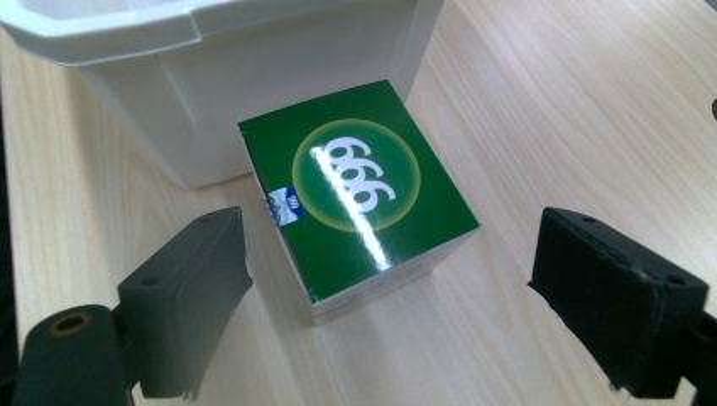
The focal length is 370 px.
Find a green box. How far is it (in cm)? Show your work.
Pixel: (374, 217)
Opposite edges: (277, 223), (437, 159)
Size in pixels = √((437 − 277)² + (223 − 159)²) = 172 px
Real size ≈ 7.4 cm
Depth = focal length × real size ÷ size in pixels = 370 × 7.4 ÷ 172 = 15.9 cm
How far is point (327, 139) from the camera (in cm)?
16.1
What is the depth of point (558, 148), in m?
0.26
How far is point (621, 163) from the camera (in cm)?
26.1
